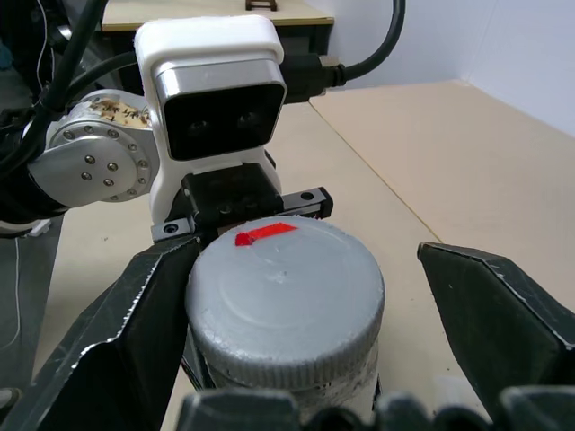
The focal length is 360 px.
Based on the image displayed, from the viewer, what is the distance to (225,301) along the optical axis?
3.24 inches

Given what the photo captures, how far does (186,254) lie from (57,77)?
111mm

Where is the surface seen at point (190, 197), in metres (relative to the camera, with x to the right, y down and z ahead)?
(-0.037, -0.007, 0.141)

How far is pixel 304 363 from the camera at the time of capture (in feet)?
0.230

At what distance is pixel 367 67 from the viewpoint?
0.157 m

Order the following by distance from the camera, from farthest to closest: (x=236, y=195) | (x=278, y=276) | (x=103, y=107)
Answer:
1. (x=103, y=107)
2. (x=236, y=195)
3. (x=278, y=276)

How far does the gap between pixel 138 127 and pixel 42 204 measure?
0.083 metres

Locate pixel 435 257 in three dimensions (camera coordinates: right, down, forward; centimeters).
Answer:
(4.0, 1.1, 9.4)

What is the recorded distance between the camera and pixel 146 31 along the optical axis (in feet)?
0.362

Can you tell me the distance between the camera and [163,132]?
0.123 m

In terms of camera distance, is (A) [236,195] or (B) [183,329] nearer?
(B) [183,329]

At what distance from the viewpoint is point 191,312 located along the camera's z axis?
0.263 feet

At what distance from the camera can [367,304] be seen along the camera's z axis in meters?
0.079

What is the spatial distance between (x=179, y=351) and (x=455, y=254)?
0.068 meters

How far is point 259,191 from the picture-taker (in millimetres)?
146

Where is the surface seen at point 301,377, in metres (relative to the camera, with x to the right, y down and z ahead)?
(0.004, 0.033, 0.071)

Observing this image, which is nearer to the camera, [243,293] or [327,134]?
[243,293]

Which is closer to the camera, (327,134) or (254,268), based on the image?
(254,268)

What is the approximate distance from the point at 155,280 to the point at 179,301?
14 mm

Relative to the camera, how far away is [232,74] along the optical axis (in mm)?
111

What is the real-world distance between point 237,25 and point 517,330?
11.4 cm

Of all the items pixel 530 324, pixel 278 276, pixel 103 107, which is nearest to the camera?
pixel 530 324

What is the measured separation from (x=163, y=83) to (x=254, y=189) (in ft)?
0.181
